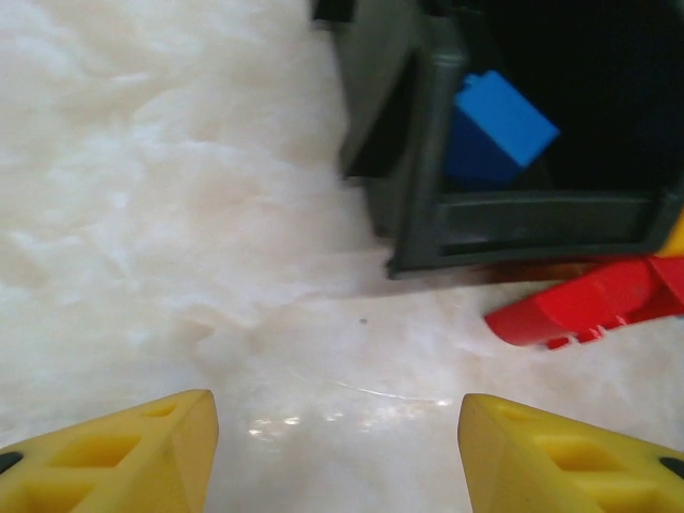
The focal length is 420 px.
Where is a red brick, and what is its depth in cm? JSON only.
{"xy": [581, 310], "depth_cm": 15.6}
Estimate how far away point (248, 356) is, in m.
0.147
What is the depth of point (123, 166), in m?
0.157
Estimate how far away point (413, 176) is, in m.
0.118
